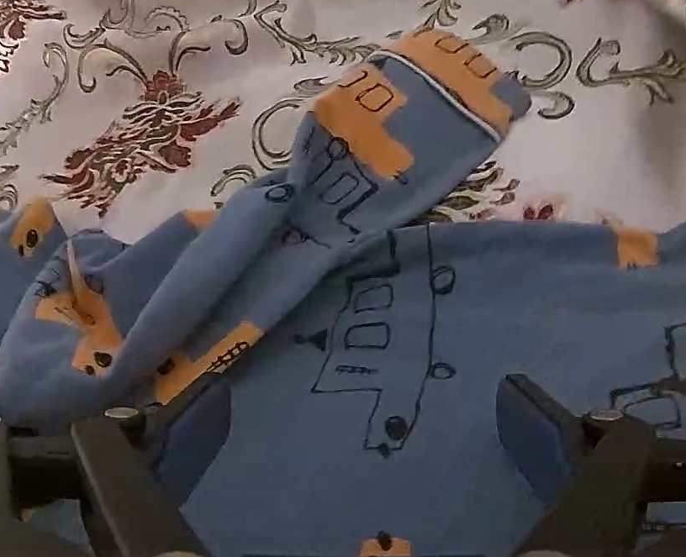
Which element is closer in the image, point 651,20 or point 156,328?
point 156,328

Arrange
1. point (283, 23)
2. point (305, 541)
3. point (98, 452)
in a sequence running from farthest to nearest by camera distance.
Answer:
point (283, 23) > point (305, 541) > point (98, 452)

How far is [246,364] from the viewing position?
0.707ft

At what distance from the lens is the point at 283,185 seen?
0.773ft

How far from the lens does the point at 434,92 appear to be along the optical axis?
0.258 meters

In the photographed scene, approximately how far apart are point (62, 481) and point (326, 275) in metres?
0.156

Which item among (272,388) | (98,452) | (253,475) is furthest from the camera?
(272,388)

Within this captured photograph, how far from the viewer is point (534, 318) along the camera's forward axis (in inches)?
7.45

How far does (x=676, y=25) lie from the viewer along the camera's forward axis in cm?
24.1

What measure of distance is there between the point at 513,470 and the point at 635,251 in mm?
91

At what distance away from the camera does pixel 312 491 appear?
0.167m

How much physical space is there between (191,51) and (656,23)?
0.352 metres

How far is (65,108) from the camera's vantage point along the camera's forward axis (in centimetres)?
49.7

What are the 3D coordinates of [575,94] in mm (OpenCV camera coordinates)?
(109, -86, 272)

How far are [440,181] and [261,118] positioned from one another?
6.21 inches

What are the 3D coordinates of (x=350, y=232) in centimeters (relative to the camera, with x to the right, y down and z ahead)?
(0.3, -1.7, 23.6)

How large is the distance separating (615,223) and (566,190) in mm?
25

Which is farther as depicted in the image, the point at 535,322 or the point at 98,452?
the point at 535,322

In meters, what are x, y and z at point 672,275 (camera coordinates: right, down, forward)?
(0.103, 0.000, 0.177)

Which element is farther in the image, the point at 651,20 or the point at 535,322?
the point at 651,20

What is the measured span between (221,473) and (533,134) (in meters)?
0.184

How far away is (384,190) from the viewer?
24.3 cm

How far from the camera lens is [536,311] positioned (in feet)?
0.628
